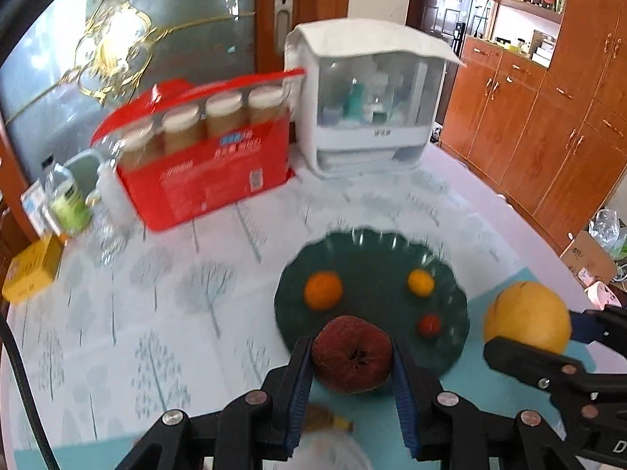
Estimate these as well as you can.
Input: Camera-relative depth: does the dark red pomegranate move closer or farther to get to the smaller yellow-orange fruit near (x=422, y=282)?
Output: Farther.
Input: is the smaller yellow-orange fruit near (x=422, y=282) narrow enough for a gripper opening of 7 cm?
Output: Yep.
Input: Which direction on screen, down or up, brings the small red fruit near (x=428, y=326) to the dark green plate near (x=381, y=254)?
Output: Up.
